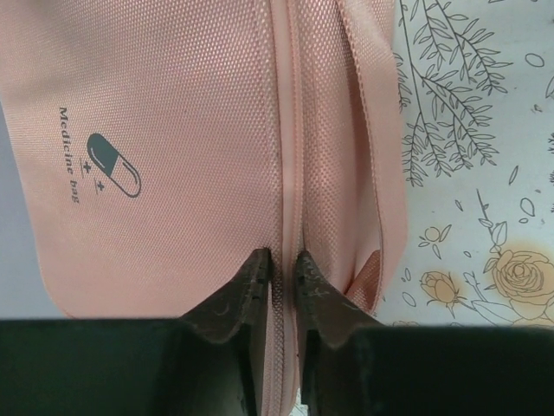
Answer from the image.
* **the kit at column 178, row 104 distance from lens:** 14.7 centimetres
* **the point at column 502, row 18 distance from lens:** 14.4 centimetres
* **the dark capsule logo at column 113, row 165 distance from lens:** 18.2 centimetres
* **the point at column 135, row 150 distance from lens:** 17.0 centimetres
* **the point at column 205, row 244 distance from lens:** 16.6 centimetres
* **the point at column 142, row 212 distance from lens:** 18.2 centimetres
